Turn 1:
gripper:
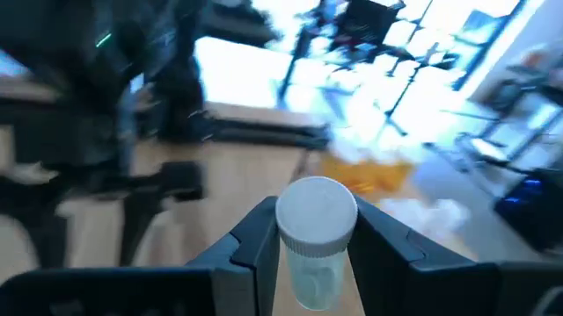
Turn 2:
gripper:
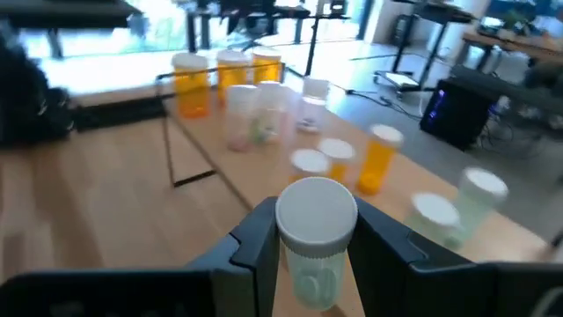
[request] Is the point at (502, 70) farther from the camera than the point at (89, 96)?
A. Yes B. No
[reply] A
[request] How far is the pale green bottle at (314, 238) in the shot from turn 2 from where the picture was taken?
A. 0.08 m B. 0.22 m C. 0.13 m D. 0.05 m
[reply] A
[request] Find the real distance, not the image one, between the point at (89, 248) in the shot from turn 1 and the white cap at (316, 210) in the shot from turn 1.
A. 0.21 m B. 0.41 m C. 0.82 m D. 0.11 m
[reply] B
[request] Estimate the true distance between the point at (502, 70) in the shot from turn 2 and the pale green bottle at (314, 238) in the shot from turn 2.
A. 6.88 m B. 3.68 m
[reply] B
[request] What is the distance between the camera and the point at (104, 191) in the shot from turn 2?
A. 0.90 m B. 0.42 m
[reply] B
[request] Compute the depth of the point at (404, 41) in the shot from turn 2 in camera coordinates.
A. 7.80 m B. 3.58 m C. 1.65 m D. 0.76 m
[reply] B
